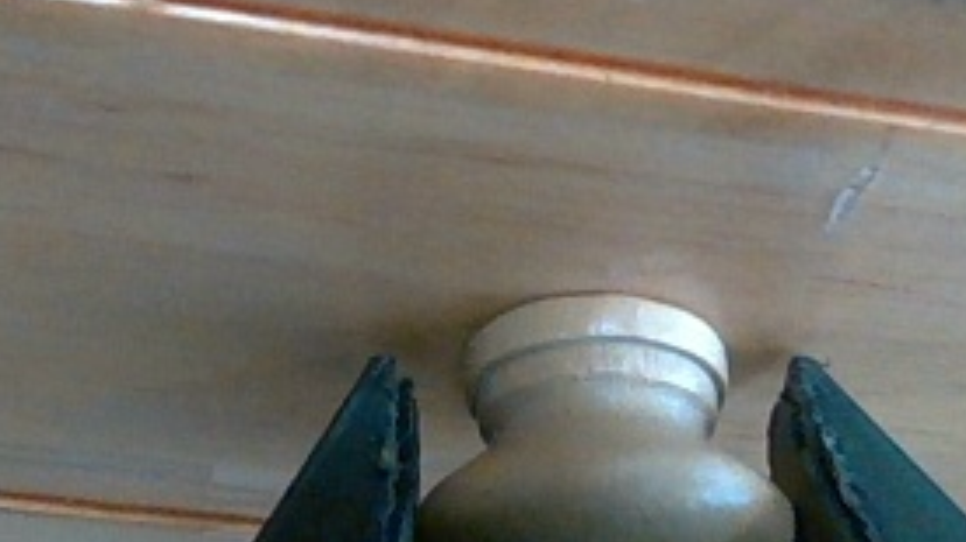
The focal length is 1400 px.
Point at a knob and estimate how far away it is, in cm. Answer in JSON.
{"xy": [607, 540], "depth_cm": 8.3}
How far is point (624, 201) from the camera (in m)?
0.083
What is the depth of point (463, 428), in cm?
10.6
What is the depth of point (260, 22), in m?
0.071
